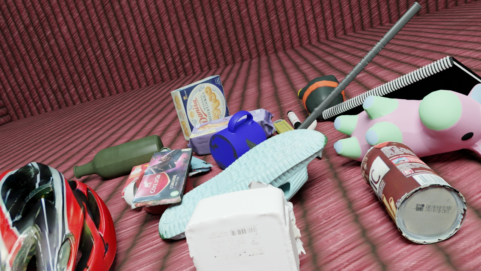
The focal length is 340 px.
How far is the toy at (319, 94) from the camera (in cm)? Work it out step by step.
Opposite edges: (299, 98), (338, 81)
Physical span ≈ 10.0 cm
Apparent span = √((338 − 299)² + (98 − 81)²) = 43 px
Depth = focal length × physical span ÷ apparent span = 340 × 10.0 ÷ 43 = 79.1 cm
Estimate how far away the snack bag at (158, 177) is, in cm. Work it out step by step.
Opposite edges: (132, 206), (191, 148)
Physical span ≈ 13.6 cm
Apparent span = √((191 − 132)² + (206 − 148)²) = 83 px
Depth = focal length × physical span ÷ apparent span = 340 × 13.6 ÷ 83 = 55.7 cm
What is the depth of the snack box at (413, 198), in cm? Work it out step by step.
Opposite edges: (365, 155), (453, 234)
Physical span ≈ 13.7 cm
Apparent span = √((453 − 365)² + (234 − 155)²) = 118 px
Depth = focal length × physical span ÷ apparent span = 340 × 13.7 ÷ 118 = 39.5 cm
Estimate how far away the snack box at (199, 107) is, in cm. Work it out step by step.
Opposite edges: (173, 90), (188, 140)
Physical span ≈ 14.4 cm
Apparent span = √((188 − 173)² + (140 − 90)²) = 52 px
Depth = focal length × physical span ÷ apparent span = 340 × 14.4 ÷ 52 = 94.2 cm
